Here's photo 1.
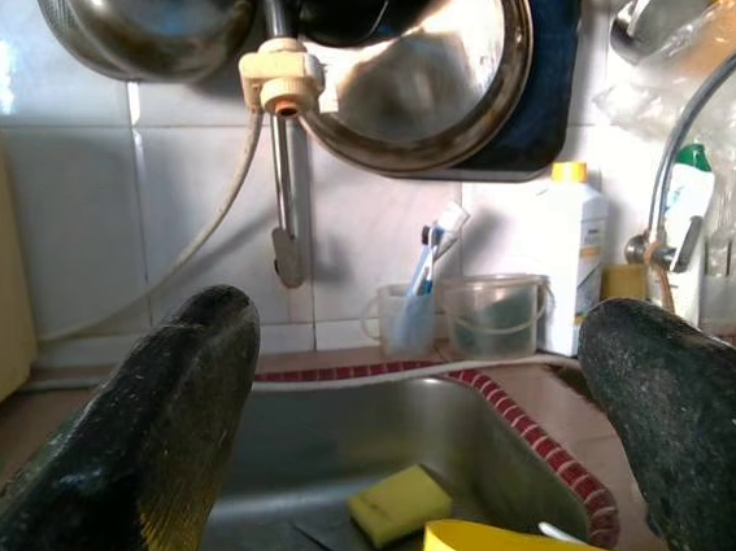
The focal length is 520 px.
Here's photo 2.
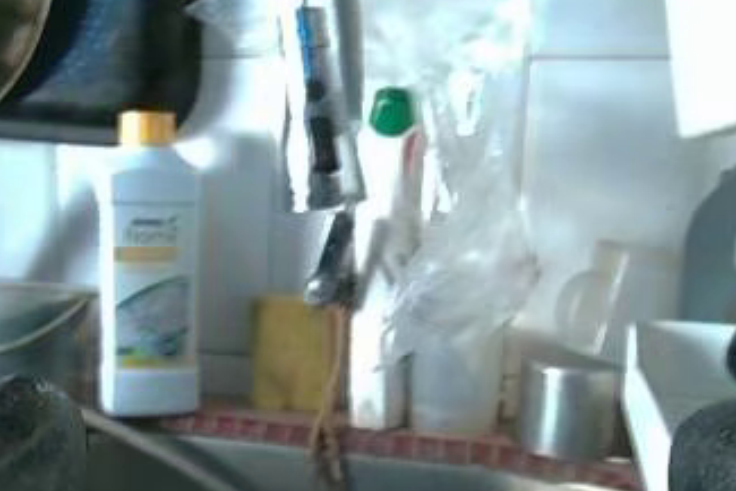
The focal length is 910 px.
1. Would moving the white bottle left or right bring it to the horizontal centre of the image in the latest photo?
right
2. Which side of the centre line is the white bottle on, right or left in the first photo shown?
right
